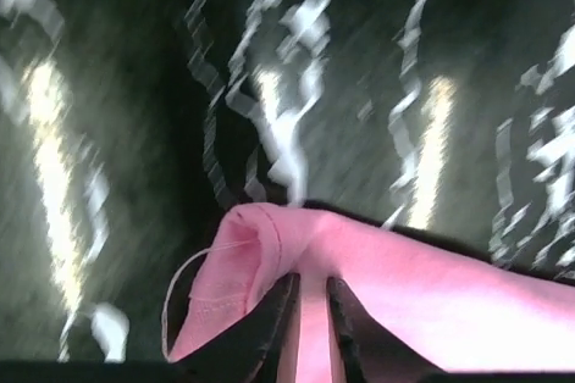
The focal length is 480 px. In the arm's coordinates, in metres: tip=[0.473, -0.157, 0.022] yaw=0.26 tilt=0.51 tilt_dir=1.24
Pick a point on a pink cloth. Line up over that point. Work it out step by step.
Pink cloth: pixel (475, 316)
Going straight down, the gripper lands at: (308, 282)
Offset right in the image ~ 0.062 m
Offset up in the image ~ -0.023 m
Image right, in the arm's axes = (cos(yaw), sin(yaw)) = (cos(0.26), sin(0.26)) = (0.966, 0.257)
Image up, in the arm's axes = (-sin(yaw), cos(yaw)) = (-0.257, 0.966)
Move = offset right * image right + offset up * image up = 0.062 * (0.966, 0.257) + (-0.023) * (-0.257, 0.966) = (0.066, -0.006) m
Target = tip + move = (0.473, -0.157) + (0.066, -0.006) = (0.539, -0.163) m
Distance to move = sqrt(0.066**2 + (-0.006)**2) = 0.066 m
Lined up to begin with (within 0.02 m)? 0.066 >= 0.02, so no
